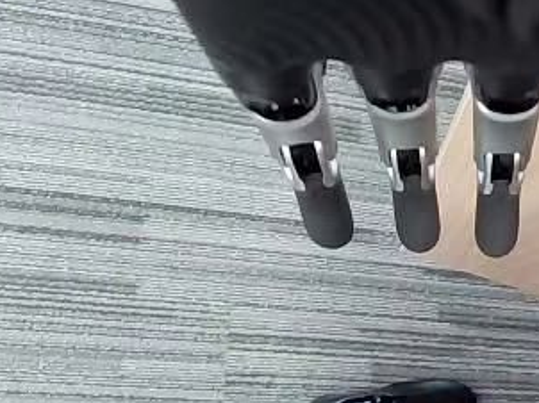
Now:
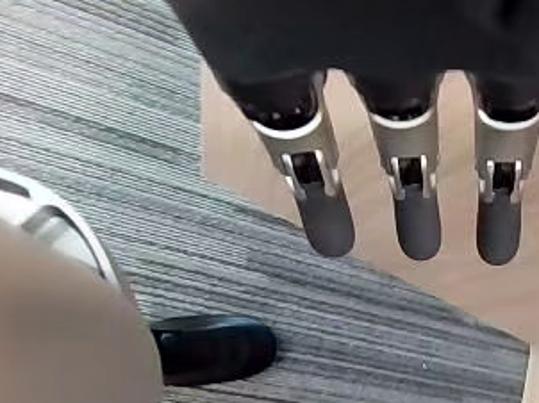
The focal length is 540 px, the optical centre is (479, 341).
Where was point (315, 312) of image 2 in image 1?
[499, 350]
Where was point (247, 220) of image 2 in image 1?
[434, 279]
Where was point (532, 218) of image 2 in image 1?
out of view
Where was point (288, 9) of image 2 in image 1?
on the gripper
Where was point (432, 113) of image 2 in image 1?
on the gripper
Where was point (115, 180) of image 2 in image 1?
[329, 267]
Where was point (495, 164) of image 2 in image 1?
on the gripper
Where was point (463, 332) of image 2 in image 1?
out of view
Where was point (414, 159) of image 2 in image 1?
on the gripper
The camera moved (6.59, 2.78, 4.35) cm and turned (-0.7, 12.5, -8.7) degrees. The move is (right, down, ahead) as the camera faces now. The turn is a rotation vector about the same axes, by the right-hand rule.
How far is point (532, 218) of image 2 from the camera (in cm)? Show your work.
Match in image 1: out of view, so can't triangulate
Estimated depth ≈ 33.6 cm
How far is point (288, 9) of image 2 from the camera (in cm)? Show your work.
Match in image 1: it moves with the camera, so can't triangulate
Estimated depth ≈ 6.2 cm
